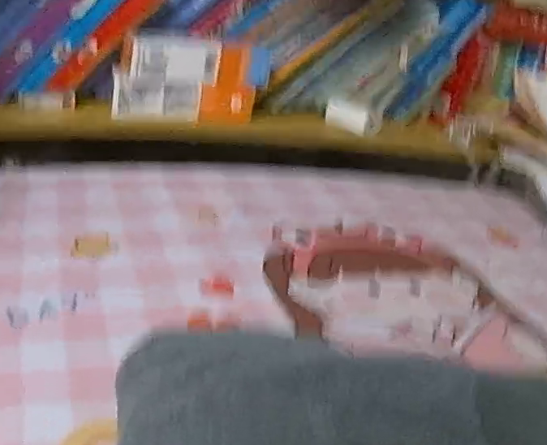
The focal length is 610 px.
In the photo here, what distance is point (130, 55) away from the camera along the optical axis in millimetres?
565

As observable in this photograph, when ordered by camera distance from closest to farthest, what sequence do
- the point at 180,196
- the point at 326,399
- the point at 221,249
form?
the point at 326,399
the point at 221,249
the point at 180,196

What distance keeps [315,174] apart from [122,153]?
20.4 centimetres

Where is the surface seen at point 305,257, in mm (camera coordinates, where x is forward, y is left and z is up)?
(479, -25, -28)

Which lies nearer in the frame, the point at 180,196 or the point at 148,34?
the point at 180,196

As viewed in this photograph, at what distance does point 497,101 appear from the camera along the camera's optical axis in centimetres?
80.5

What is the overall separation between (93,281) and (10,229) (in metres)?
0.10

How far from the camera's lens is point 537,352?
16.46 inches

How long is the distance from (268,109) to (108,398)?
45.1cm

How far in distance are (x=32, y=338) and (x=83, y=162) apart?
28.1cm

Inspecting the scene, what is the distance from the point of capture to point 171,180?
565mm

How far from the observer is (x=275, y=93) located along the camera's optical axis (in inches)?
27.02

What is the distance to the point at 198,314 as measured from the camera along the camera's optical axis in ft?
1.26

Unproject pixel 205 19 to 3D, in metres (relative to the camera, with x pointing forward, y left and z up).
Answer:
(0.626, 0.072, 0.221)

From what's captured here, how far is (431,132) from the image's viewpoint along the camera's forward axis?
74.8 centimetres

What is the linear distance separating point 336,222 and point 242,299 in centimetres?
16.8

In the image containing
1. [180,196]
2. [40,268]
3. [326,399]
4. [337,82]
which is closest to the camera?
[326,399]

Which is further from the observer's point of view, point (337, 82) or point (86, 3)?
point (337, 82)

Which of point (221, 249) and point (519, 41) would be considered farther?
point (519, 41)

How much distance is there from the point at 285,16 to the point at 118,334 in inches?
17.06

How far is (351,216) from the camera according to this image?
56.8 cm

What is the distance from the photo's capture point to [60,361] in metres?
0.32

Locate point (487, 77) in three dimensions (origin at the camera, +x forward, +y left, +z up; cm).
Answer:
(78.0, -28.4, 20.8)
